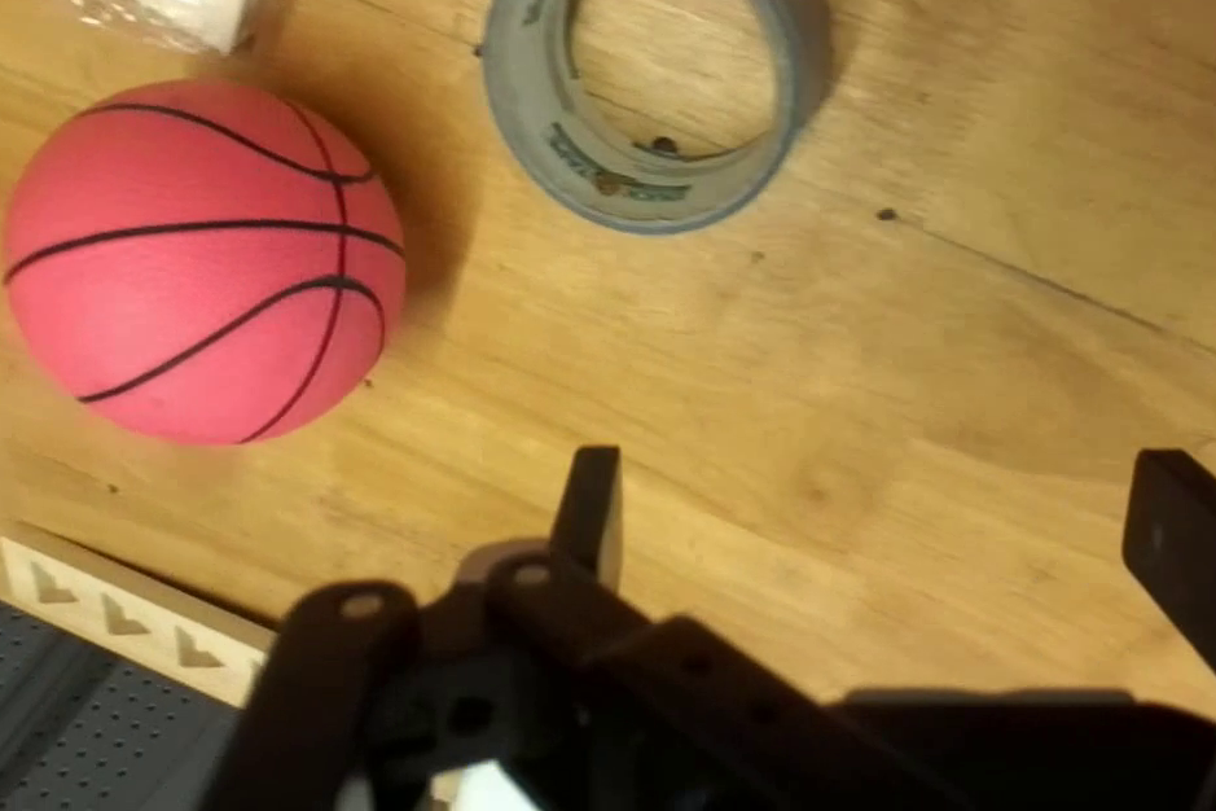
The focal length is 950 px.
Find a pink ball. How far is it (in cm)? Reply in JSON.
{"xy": [206, 263], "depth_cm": 27.5}
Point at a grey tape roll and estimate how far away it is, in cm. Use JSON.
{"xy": [657, 66], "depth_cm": 30.7}
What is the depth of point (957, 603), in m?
0.388
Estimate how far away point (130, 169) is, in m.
0.271
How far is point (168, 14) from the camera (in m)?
0.324
